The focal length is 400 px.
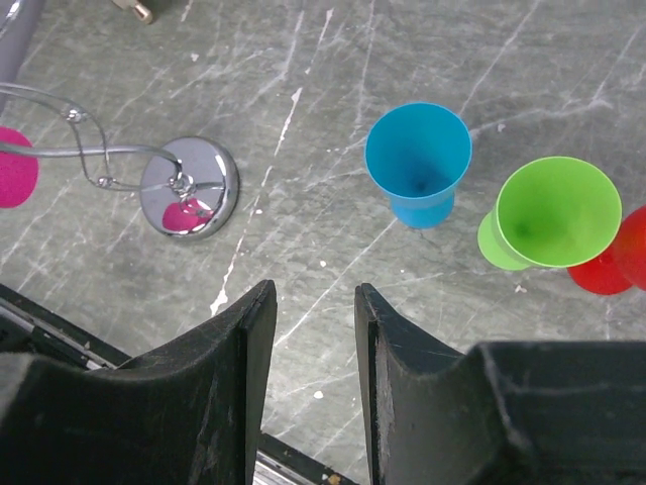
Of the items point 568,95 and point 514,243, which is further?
point 568,95

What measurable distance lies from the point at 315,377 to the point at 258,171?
27.6 cm

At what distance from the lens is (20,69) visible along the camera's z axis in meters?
0.662

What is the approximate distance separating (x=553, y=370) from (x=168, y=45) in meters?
0.689

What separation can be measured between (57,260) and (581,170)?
26.96 inches

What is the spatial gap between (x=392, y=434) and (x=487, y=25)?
53.5 cm

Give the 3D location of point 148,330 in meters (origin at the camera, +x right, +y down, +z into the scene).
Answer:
(-0.253, 0.127, 0.549)

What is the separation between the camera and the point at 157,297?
55.1 cm

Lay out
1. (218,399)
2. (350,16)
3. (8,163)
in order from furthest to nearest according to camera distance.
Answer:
(350,16) → (8,163) → (218,399)

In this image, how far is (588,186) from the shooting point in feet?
0.985

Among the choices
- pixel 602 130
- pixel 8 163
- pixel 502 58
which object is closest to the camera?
pixel 8 163

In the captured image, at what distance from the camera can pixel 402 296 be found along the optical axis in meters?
0.470

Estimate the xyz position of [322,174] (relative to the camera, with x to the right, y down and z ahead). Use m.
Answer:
(-0.010, -0.084, 0.511)

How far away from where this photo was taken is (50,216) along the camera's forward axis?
613mm

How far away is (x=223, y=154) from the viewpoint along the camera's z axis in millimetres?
532

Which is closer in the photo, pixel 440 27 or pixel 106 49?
pixel 440 27

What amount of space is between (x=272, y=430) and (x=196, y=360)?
47.2 centimetres

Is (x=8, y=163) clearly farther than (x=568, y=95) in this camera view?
No

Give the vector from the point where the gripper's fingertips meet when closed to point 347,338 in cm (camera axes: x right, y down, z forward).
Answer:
(2.4, 10.3, 33.0)

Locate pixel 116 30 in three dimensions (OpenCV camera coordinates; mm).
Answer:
(-338, -330, 620)

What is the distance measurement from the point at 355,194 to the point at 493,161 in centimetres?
16.6

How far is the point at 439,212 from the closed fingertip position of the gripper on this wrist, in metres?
0.335

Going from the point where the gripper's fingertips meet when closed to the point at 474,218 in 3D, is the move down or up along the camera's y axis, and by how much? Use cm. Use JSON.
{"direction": "up", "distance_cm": 4.1}

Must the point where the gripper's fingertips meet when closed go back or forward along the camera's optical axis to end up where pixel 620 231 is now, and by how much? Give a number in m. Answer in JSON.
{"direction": "forward", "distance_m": 0.170}

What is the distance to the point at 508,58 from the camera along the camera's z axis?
470mm

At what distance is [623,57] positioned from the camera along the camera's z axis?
17.32 inches

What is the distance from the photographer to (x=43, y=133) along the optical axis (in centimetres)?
63.5
